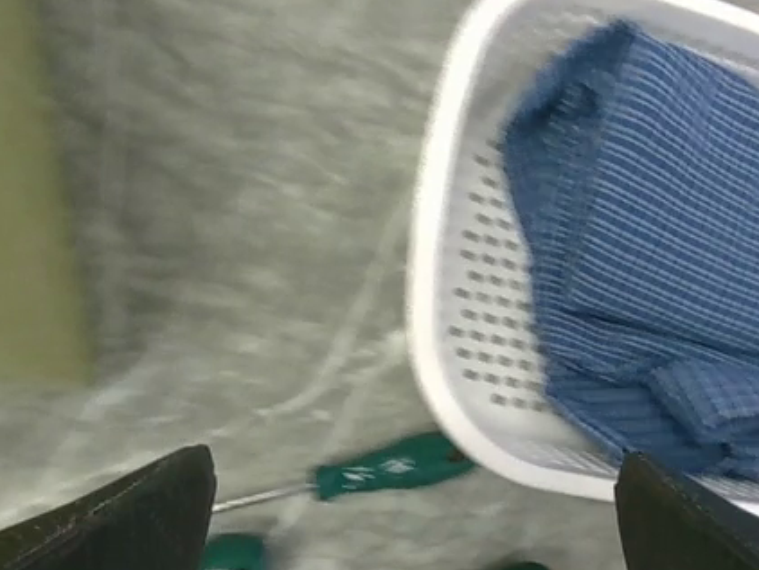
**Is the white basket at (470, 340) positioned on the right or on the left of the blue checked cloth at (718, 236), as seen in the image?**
left

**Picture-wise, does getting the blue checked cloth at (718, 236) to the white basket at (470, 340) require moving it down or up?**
down

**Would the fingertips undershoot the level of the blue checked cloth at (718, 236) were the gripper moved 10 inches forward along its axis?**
no

